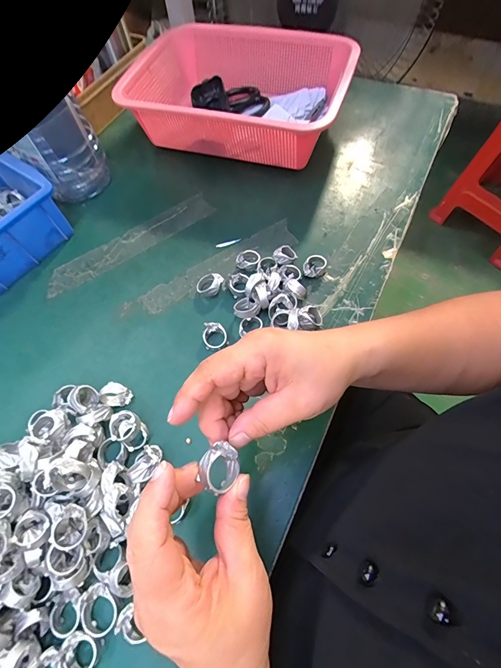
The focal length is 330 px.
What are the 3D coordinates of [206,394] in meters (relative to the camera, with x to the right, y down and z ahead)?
(-0.027, 0.037, 0.200)

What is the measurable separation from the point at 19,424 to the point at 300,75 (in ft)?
1.96

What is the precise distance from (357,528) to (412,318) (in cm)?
16.6

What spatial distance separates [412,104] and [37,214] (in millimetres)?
560

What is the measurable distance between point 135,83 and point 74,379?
0.41 metres

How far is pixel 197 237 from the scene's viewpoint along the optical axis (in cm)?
41.7

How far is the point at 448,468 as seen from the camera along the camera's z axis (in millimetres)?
188

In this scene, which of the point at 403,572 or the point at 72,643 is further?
the point at 72,643

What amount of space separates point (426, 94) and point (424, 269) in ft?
2.65

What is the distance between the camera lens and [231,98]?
53.0cm

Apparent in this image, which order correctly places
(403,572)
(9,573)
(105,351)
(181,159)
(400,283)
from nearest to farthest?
(403,572) < (9,573) < (105,351) < (181,159) < (400,283)

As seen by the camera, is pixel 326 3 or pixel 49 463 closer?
pixel 49 463

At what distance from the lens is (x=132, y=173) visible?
478mm

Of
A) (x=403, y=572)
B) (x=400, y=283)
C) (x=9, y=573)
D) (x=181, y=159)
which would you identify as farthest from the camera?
(x=400, y=283)

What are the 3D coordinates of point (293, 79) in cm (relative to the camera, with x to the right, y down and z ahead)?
(6.6, -39.6, 50.7)

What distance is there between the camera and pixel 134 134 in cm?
52.0

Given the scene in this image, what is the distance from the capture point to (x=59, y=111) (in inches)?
15.58

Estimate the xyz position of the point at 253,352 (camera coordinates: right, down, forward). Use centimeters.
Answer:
(0.2, 1.1, 20.2)

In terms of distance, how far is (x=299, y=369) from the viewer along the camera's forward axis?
20.3 cm

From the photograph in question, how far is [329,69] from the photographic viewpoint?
47.2 cm

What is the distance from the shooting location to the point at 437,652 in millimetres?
132

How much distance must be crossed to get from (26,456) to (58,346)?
0.444 feet

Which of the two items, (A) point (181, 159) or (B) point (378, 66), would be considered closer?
(A) point (181, 159)
